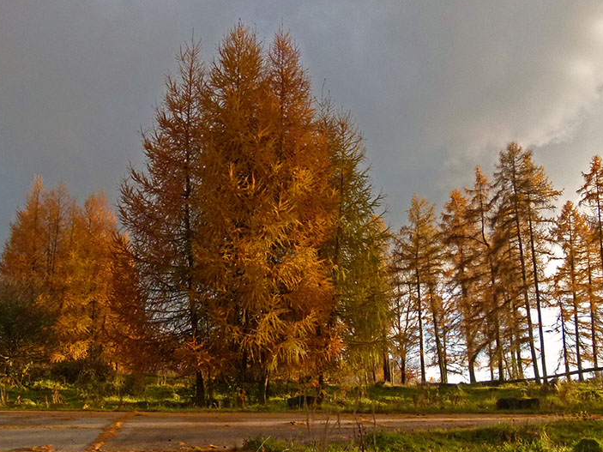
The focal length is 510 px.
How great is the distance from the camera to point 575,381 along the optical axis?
28.7 meters

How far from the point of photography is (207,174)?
14.3 m

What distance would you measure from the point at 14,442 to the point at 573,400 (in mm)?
15242

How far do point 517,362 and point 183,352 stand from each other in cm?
2308

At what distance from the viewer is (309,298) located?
14.7m

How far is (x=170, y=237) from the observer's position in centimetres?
1502

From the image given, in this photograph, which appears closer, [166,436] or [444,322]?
[166,436]

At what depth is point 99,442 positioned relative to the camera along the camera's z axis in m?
7.42

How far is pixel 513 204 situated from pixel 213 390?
20801 millimetres

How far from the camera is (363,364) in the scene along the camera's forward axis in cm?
1739

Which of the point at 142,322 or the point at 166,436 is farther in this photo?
the point at 142,322

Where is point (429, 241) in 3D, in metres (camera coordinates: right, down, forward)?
(8.08, 0.97, 32.33)

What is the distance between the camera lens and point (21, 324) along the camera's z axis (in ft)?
64.6

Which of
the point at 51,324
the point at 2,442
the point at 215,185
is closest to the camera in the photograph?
the point at 2,442

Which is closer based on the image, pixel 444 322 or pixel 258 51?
pixel 258 51

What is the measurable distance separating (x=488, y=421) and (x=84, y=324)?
21009 millimetres

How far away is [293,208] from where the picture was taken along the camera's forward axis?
48.5 feet

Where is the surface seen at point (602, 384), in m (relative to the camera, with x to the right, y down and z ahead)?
(13.77, 7.26, 23.61)

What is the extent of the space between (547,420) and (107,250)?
22.1 meters

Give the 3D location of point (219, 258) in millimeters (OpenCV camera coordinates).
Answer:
(-2189, 858, 13402)

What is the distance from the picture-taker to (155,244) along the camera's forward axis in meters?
14.9

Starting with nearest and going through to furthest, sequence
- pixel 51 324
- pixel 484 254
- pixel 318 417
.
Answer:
pixel 318 417, pixel 51 324, pixel 484 254

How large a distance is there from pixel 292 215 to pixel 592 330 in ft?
80.1
